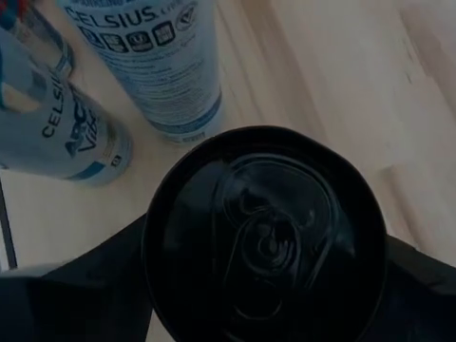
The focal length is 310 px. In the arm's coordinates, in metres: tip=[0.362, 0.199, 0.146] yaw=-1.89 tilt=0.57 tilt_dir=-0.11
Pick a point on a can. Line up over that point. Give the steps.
Can: pixel (8, 118)
Spot straight below the gripper: (252, 227)
Offset right in the image ≈ -0.091 m
Offset up in the image ≈ 0.042 m
Image right, in the arm's axes = (cos(yaw), sin(yaw)) = (cos(-1.89), sin(-1.89)) = (-0.314, -0.949)
Image up, in the arm's axes = (-sin(yaw), cos(yaw)) = (0.949, -0.314)
Move = offset right * image right + offset up * image up = -0.091 * (-0.314, -0.949) + 0.042 * (0.949, -0.314) = (0.068, 0.073) m
Target = tip + move = (0.362, 0.199) + (0.068, 0.073) = (0.430, 0.272) m
Length of the move = sqrt(0.068^2 + 0.073^2) = 0.100 m
Lined up already (within 0.02 m)? 0.100 >= 0.02, so no
